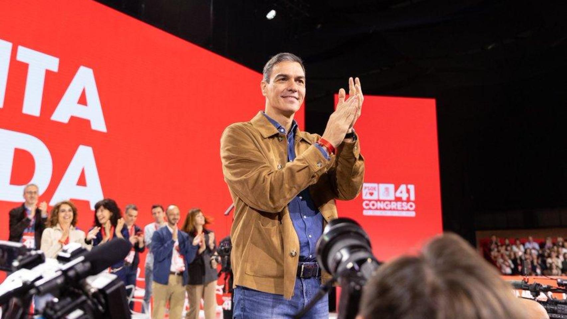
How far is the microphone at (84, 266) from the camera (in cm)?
76.4
